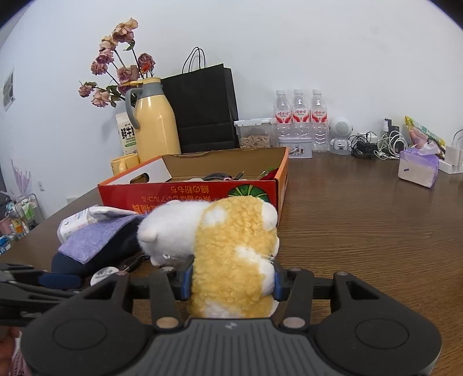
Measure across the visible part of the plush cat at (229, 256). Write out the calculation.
Physical size ≈ 4.3 cm
Edge pixels: (195, 256), (271, 258)
Apparent size = √((271 − 195)² + (258 − 256)²) = 76 px
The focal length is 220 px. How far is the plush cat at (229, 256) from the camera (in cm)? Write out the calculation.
Depth = focal length × physical size / apparent size = 220 × 4.3 / 76 = 12.4 cm
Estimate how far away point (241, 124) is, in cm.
63.5
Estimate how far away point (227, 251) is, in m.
0.12
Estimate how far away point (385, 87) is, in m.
0.56
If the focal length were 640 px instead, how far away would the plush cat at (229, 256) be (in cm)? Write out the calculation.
Depth = focal length × physical size / apparent size = 640 × 4.3 / 76 = 36.2 cm
